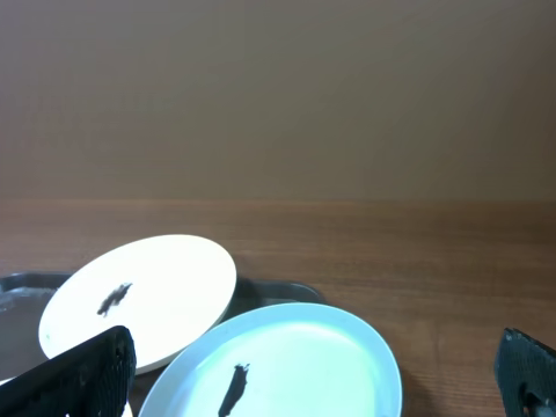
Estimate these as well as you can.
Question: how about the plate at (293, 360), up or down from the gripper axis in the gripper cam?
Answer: Down

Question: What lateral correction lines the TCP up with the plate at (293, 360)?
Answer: Left 2 centimeters

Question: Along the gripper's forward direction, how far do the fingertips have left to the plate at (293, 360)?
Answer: About 16 centimeters

